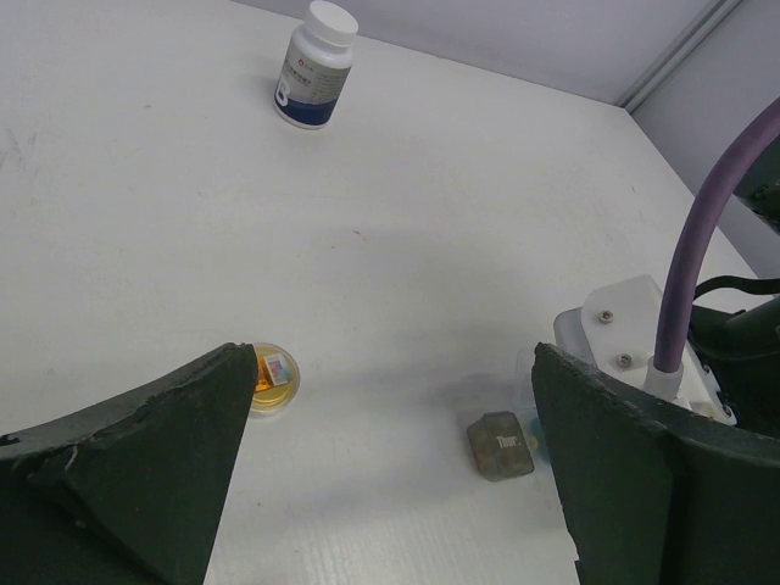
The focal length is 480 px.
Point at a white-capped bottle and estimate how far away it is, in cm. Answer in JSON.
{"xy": [316, 66], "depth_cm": 35.9}
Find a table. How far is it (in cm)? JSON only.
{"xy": [148, 243], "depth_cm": 28.4}
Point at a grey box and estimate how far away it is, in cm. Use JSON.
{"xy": [499, 445], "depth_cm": 28.7}
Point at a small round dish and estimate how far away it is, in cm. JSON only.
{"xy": [271, 377], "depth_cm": 25.6}
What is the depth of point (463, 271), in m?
0.393
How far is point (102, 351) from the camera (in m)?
0.240
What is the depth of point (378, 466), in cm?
26.9
